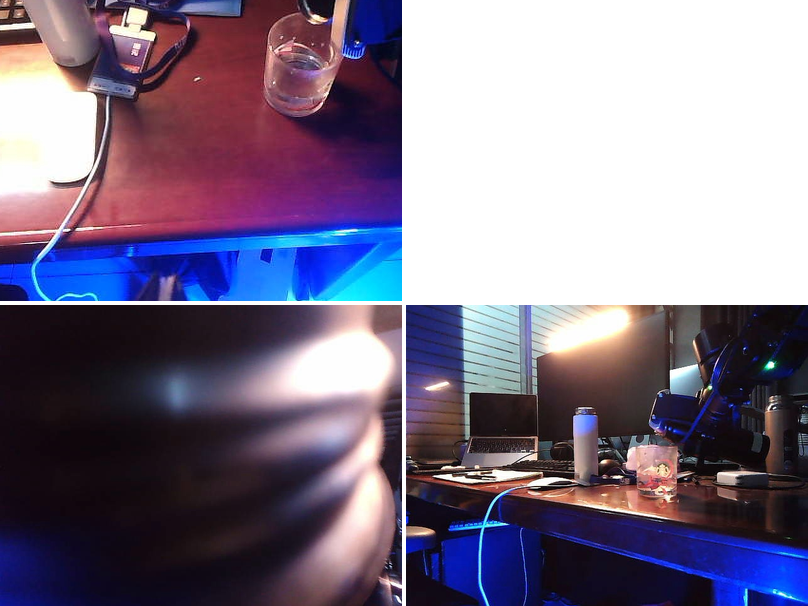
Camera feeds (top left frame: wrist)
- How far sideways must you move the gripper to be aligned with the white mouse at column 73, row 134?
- left 14.4 cm
